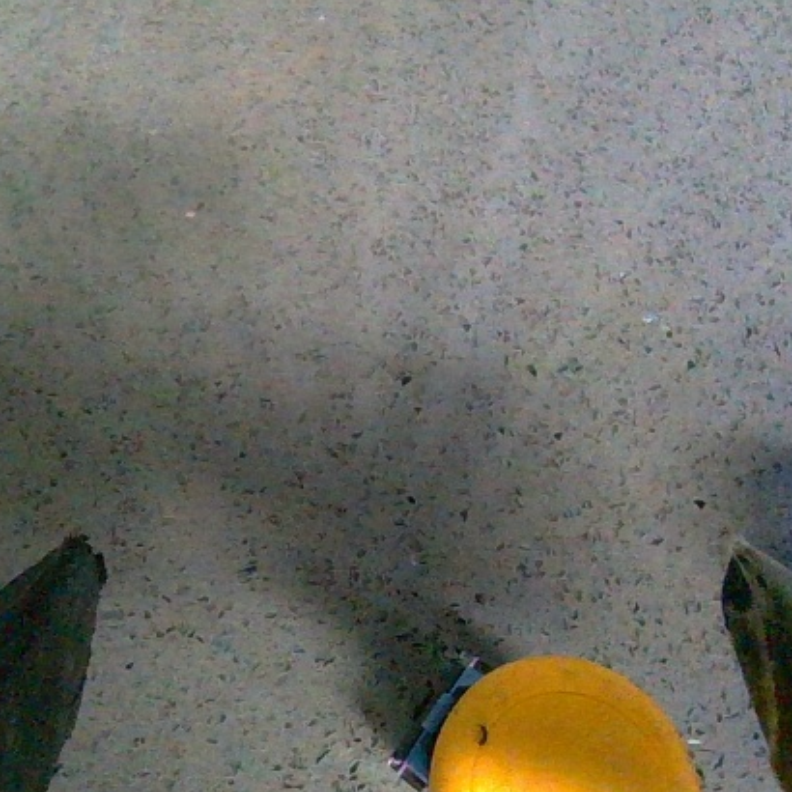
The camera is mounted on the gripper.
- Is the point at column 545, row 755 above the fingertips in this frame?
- no
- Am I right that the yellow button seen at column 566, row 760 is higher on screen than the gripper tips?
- no
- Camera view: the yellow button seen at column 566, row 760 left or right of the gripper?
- right
